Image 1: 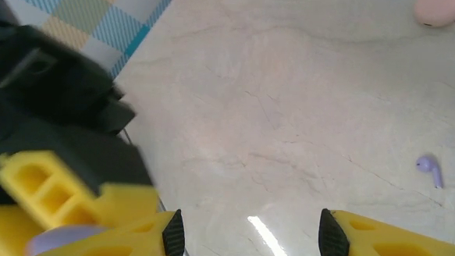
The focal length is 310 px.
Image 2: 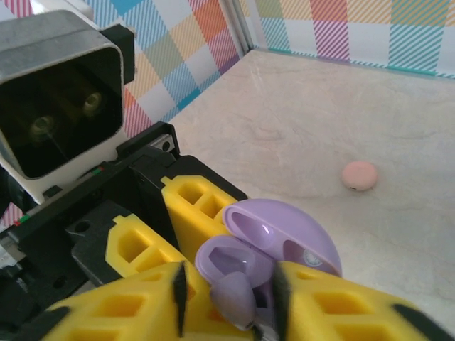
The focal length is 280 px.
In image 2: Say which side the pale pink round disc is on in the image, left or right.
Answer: Right
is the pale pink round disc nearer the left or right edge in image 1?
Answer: Right
